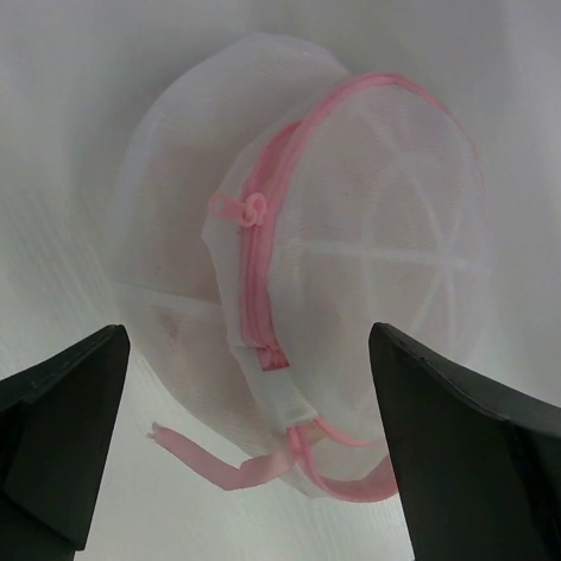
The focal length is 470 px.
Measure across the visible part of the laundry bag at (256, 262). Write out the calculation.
Physical size ~ 17.6 cm
Edge pixels: (115, 249), (484, 285)
Size in the image = sqrt((484 - 115)**2 + (285 - 249)**2) = 371 px
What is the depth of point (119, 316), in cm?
24.2
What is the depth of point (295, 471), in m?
0.175
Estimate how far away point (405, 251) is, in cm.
17.9
